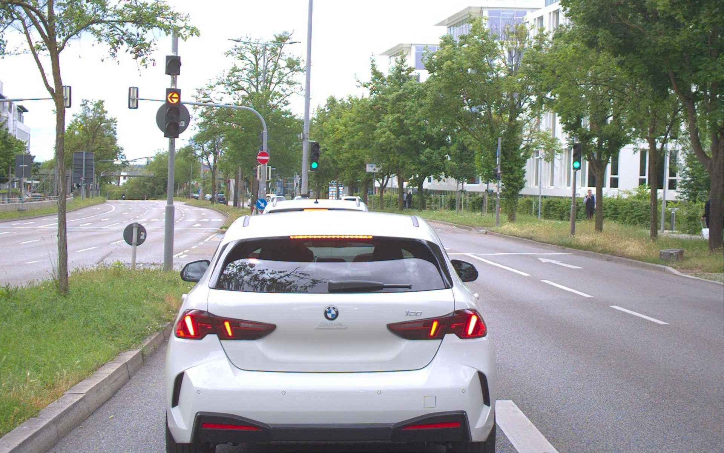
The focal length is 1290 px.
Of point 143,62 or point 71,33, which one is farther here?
point 143,62

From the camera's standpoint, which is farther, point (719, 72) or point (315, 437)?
point (719, 72)

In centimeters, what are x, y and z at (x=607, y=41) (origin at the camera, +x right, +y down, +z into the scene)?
(638, -461, 3323)

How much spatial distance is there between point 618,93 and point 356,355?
3435cm

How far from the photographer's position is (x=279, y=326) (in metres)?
6.48

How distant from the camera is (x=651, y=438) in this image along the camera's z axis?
8.56 metres

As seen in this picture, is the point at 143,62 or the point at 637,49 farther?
the point at 637,49

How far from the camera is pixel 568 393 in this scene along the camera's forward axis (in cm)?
1069

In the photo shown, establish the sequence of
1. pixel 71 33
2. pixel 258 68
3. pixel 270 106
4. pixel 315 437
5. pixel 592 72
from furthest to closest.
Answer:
pixel 258 68 > pixel 270 106 > pixel 592 72 > pixel 71 33 > pixel 315 437

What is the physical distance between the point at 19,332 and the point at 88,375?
336 cm

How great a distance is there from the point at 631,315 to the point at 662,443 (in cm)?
981

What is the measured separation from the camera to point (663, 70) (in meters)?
33.3

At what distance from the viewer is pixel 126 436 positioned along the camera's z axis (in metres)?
8.60

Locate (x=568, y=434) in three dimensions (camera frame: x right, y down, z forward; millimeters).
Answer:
(1408, 1419, 8690)

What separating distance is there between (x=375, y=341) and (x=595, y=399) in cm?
426

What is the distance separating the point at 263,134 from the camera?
64516 mm

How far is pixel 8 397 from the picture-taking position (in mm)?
8450

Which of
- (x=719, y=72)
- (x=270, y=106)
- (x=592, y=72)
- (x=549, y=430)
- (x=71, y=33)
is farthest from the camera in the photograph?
(x=270, y=106)

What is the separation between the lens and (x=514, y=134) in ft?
212

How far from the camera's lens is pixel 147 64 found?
15.3 metres

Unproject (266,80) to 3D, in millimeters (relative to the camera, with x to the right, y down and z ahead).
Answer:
(-5524, -8276, 76131)

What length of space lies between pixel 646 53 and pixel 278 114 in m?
33.2

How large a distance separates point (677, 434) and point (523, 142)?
56771 millimetres
